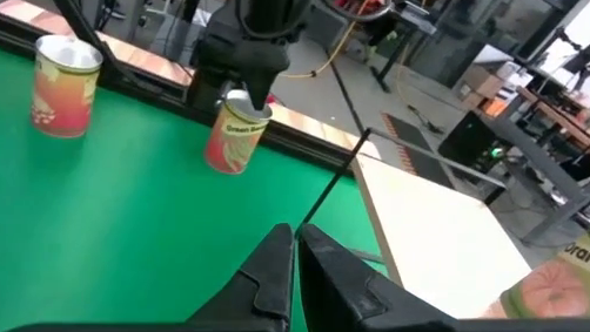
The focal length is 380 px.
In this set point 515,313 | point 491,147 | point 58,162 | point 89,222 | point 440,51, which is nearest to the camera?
point 515,313

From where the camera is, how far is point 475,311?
0.310 m

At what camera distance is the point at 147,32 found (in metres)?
1.972

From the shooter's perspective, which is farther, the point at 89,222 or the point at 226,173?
the point at 226,173

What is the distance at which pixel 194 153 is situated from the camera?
535 millimetres

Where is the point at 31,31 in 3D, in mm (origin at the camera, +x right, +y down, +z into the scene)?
(-393, -201, 545)

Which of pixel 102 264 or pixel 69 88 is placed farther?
pixel 69 88

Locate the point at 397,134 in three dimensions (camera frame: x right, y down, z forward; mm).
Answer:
(914, -282, 3538)

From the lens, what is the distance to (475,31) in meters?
4.838

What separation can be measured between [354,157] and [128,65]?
15.89 inches

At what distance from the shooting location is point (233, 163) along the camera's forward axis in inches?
20.60

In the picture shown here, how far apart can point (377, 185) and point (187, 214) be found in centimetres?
21.7

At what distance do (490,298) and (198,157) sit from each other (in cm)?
38.3

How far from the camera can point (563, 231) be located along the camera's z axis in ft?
10.502

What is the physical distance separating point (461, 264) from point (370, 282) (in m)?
0.323

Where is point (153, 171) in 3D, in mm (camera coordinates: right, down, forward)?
(-176, 7, 464)

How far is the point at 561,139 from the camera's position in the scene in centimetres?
343.9

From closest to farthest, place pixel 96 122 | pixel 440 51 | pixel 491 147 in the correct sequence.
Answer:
pixel 96 122
pixel 491 147
pixel 440 51

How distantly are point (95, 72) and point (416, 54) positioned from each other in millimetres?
5018

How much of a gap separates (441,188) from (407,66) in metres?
4.893

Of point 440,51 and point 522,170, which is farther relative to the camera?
point 440,51

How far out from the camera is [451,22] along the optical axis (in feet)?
15.671

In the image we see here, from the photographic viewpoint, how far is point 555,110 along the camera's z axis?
10.919ft
